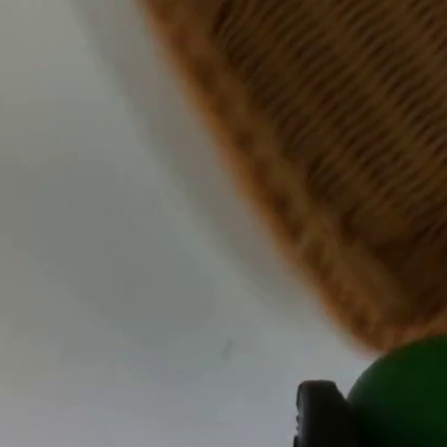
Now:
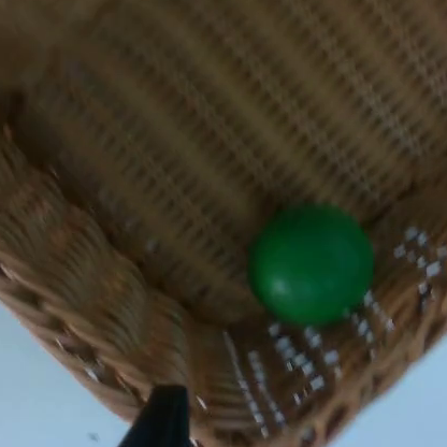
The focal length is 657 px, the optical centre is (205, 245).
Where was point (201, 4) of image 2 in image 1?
out of view
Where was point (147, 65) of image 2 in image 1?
[339, 8]
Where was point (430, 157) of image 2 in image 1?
out of view
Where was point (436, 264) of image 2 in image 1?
out of view
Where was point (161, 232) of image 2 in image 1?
[331, 151]
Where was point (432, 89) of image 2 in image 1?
out of view
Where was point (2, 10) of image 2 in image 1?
out of view
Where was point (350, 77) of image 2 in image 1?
out of view
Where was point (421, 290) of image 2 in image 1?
out of view
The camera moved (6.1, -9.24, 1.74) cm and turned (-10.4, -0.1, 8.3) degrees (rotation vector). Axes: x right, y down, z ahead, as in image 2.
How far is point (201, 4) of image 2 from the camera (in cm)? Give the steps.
Match in image 1: out of view, so can't triangulate
Estimated depth ≈ 24.5 cm
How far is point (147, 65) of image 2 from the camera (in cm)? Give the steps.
Match in image 1: (339, 8)
Lens distortion: small
Without the rotation = (339, 8) rotated by (10.4, 0.1, -8.3) degrees = (304, -157)
Shift in y = -157 − 65 = -222 px
Pixels from centre = -157 − 245 = -402 px
Depth = (focal length × move down − pixels from centre × move ahead) ÷ shift = (657 × (-9.24) − (-402) × 1.74) ÷ (-222) = (-6070.68 − (-699.48)) ÷ (-222) = -5371.2 ÷ (-222) = 24.2 cm
